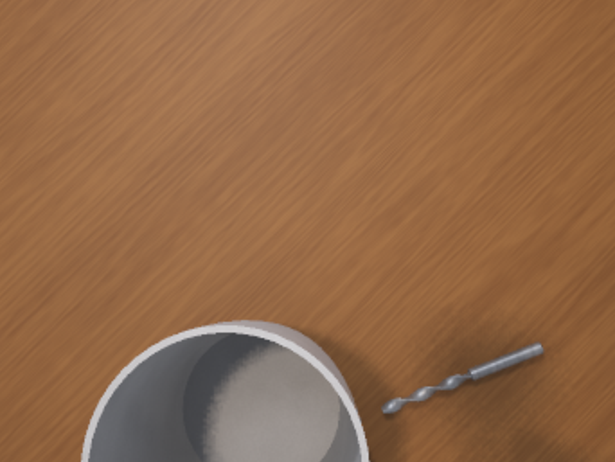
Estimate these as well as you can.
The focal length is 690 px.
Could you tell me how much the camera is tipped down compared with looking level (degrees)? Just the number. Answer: 85
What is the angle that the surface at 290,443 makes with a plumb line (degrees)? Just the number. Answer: 90
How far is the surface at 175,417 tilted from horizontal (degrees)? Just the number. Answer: 84
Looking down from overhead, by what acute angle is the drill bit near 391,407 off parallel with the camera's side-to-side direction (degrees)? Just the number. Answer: 21
